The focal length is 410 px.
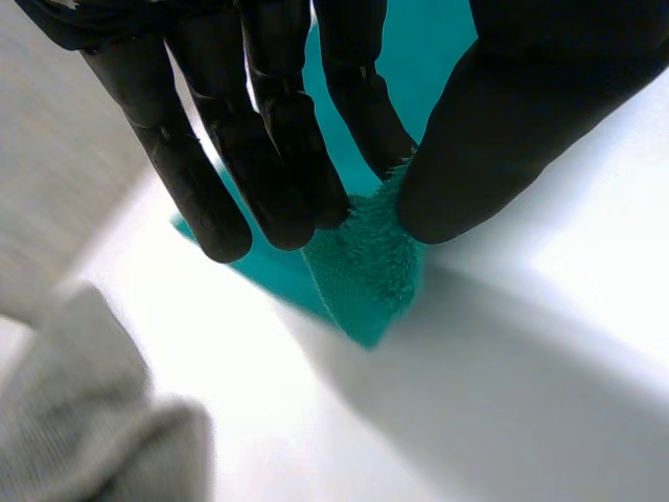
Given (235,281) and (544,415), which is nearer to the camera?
(544,415)

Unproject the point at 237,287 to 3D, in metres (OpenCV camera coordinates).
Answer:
(-0.071, 0.024, 0.299)

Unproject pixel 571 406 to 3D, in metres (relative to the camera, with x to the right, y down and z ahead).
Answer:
(0.088, 0.057, 0.152)

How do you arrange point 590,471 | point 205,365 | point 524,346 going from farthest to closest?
point 205,365 → point 524,346 → point 590,471

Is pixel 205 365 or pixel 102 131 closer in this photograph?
pixel 205 365

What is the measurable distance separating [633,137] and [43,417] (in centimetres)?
37.4

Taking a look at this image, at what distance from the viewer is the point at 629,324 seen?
156 mm

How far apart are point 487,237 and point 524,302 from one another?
38 millimetres

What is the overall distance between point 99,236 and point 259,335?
484 millimetres

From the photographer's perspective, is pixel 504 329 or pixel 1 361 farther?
pixel 1 361

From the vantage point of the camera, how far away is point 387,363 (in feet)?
0.644

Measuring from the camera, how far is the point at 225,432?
0.236 m

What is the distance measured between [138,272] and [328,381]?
30.9 centimetres

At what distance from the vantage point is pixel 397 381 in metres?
0.190

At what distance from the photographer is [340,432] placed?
0.194m

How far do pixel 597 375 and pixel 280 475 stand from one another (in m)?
0.148

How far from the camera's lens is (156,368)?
1.024 feet

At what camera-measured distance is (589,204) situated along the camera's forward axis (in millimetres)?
184

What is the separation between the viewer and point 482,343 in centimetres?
18.0

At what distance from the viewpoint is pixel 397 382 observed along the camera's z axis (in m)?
0.190

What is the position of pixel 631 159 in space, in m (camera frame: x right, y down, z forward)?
(0.135, -0.043, 0.184)

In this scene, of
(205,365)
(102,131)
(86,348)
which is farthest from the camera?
(102,131)

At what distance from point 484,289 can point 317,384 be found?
9.7cm
